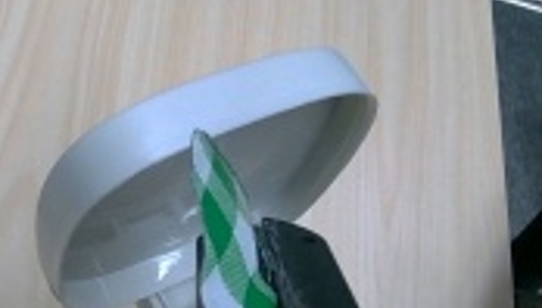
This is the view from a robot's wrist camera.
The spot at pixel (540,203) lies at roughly 1.237 m from the camera.
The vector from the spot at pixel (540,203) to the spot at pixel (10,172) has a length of 1.116 m.
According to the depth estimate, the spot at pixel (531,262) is 0.568 m from the camera.
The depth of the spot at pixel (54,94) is 0.312 m.
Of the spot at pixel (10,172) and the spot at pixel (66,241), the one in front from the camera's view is the spot at pixel (66,241).
